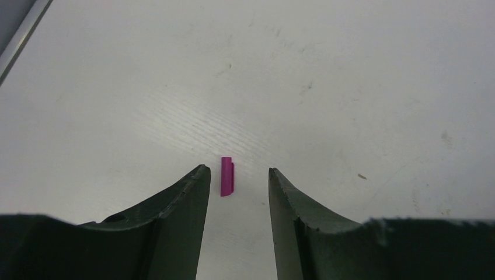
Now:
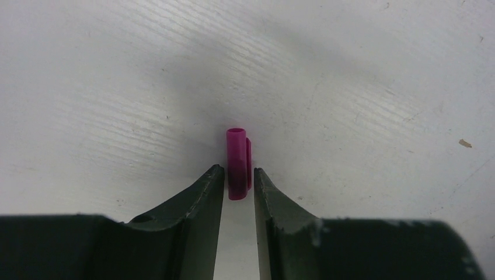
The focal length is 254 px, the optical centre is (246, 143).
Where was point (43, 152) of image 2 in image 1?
[128, 163]
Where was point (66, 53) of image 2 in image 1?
[152, 117]
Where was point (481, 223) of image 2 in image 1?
hidden
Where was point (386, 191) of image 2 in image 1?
hidden
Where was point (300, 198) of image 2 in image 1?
[264, 203]
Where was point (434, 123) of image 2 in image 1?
[339, 162]
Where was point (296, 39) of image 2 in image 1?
[259, 116]
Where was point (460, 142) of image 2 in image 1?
[358, 175]
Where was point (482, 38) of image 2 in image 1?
[354, 119]
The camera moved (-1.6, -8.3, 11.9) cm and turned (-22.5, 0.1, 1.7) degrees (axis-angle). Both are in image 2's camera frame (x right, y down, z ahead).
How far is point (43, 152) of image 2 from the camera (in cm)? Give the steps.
Match in image 1: (128, 163)
Lens distortion: small
With the camera's turn undone = (128, 163) rotated by (22.5, -0.1, -1.7) degrees = (121, 64)
Parallax in y = 64 - 152 = -88 px
Pixels from centre = 64 - 143 = -79 px
Depth = (focal length * move down - pixels from centre * move ahead) / parallax = (254 * (-8.3) - (-79) * 11.9) / (-88) = (-2108.2 - (-940.1)) / (-88) = -1168.1 / (-88) = 13.3 cm
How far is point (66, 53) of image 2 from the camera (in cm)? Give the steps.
Match in image 1: (152, 117)
Lens distortion: small
With the camera's turn undone = (152, 117) rotated by (22.5, -0.1, -1.7) degrees = (137, 9)
Parallax in x = 137 - 66 = 71 px
Pixels from centre = 137 - 246 = -109 px
Depth = (focal length * move right - pixels from centre * move ahead) / parallax = (254 * (-1.6) - (-109) * 11.9) / 71 = (-406.4 - (-1297.1)) / 71 = 890.7 / 71 = 12.5 cm
